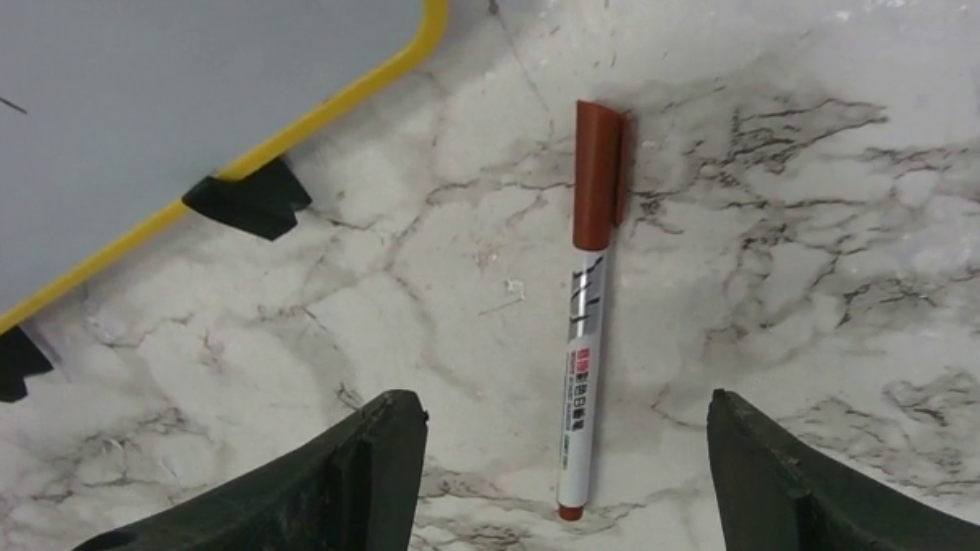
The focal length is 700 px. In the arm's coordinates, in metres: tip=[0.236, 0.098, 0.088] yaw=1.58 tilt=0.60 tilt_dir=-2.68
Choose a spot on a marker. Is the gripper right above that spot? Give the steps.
Marker: pixel (600, 125)
Where the gripper would land: (641, 298)
Gap right in the picture ≈ -0.010 m
Gap up in the picture ≈ 0.052 m
Picture right, in the arm's axes = (cos(yaw), sin(yaw)) = (cos(1.58), sin(1.58)) = (-0.009, 1.000)
Picture up, in the arm's axes = (-sin(yaw), cos(yaw)) = (-1.000, -0.009)
Move = gap right × picture right + gap up × picture up = -0.010 × (-0.009, 1.000) + 0.052 × (-1.000, -0.009) = (-0.052, -0.010) m
Target = tip + move = (0.236, 0.098) + (-0.052, -0.010) = (0.184, 0.088) m
Length of the move = √((-0.052)² + (-0.010)²) = 0.053 m
Lined up (within 0.02 m)? 0.053 ≥ 0.02, so no
